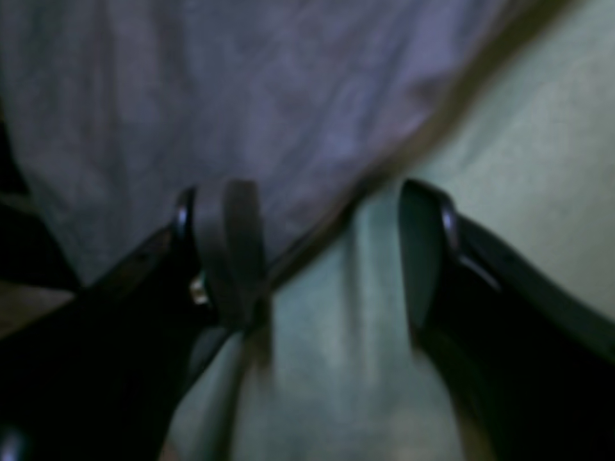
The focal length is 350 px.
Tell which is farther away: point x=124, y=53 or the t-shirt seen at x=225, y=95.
I'd go with point x=124, y=53.
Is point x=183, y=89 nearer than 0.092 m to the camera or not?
nope
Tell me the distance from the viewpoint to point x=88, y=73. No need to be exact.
I'd estimate 23 cm.
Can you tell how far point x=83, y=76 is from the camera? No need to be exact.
Maybe 23 cm.
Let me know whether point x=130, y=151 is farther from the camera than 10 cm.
yep
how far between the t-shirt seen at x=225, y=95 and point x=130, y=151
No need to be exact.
Just about 6 cm.
